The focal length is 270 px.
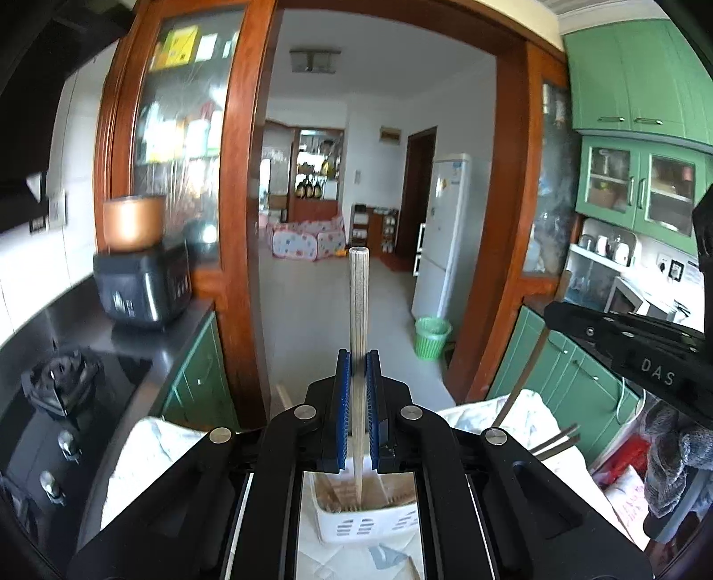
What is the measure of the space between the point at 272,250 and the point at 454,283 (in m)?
2.753

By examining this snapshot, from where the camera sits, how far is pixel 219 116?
27.62 inches

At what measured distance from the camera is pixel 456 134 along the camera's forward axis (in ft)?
8.311

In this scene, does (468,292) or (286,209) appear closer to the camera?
(468,292)

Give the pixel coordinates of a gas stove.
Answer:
(58, 384)

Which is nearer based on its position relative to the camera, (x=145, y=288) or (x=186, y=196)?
(x=145, y=288)

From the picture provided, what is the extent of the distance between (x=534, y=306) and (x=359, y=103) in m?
4.014

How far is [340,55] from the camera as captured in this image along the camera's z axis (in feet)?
7.177

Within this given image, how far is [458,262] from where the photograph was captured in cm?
186.4

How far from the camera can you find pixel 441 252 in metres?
1.964

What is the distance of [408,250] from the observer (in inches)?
161.69

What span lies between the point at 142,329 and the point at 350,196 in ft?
12.873

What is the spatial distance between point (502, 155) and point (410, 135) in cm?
317.1

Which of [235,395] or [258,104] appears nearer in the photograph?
[258,104]

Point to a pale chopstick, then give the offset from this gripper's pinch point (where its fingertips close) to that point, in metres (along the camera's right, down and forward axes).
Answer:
(359, 304), offset (0.000, -0.029, -0.022)

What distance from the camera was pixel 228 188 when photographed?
30.32 inches

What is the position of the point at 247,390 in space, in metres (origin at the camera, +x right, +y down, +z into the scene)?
(-0.483, 0.442, 1.067)

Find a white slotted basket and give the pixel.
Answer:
(357,527)

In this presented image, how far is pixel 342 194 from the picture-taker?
4205 mm

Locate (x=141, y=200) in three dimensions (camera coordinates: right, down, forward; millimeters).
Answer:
(-567, -228, 519)
